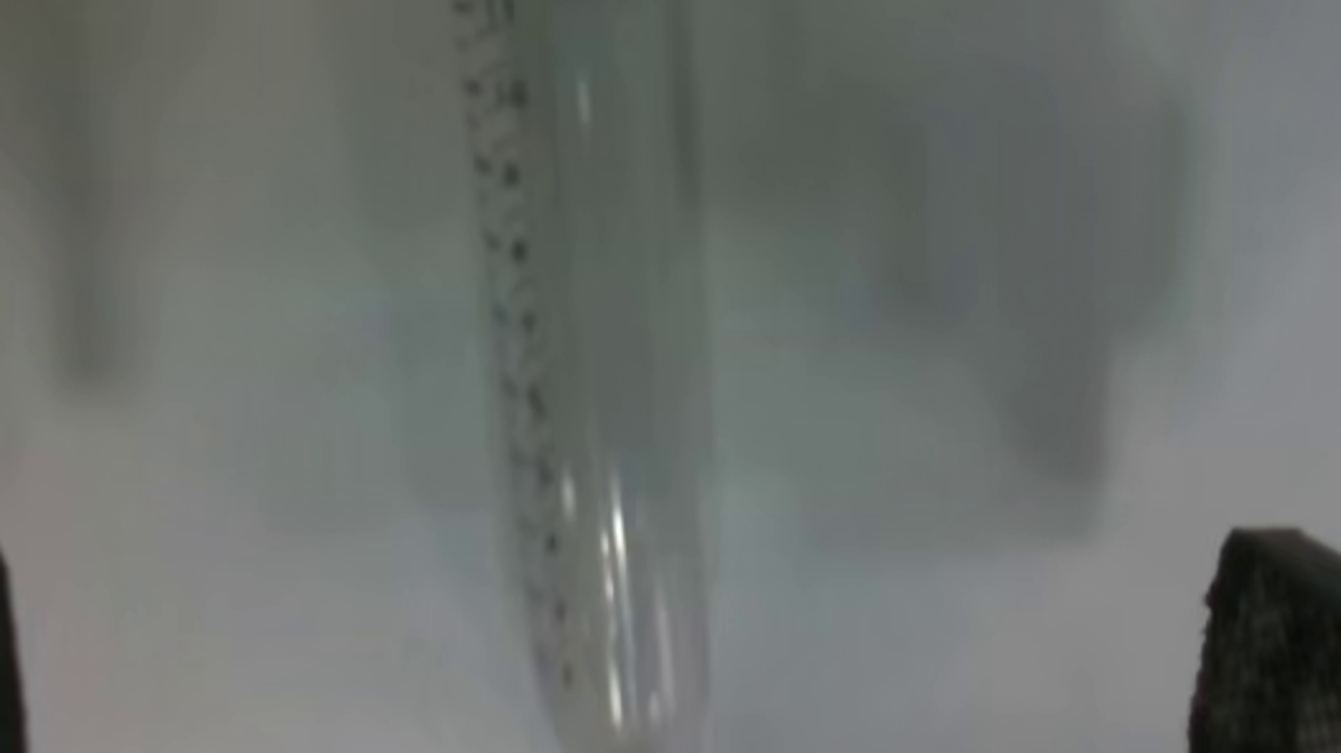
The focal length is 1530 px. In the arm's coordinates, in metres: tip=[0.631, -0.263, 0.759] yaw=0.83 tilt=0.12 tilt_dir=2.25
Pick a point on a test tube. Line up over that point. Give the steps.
Test tube: pixel (568, 270)
Going straight down, the gripper lands at: (589, 470)
Offset right in the picture: about -0.003 m
Offset up in the picture: about 0.021 m
Picture right, in the arm's axes = (cos(yaw), sin(yaw)) = (cos(0.83), sin(0.83)) = (0.675, 0.738)
Picture up, in the arm's axes = (-sin(yaw), cos(yaw)) = (-0.738, 0.675)
Move = offset right * picture right + offset up * picture up = -0.003 * (0.675, 0.738) + 0.021 * (-0.738, 0.675) = (-0.018, 0.012) m
Target = tip + move = (0.631, -0.263) + (-0.018, 0.012) = (0.613, -0.251) m
Length of the move = sqrt((-0.018)^2 + 0.012^2) = 0.022 m
Lined up to begin with (within 0.02 m)? 0.022 >= 0.02, so no
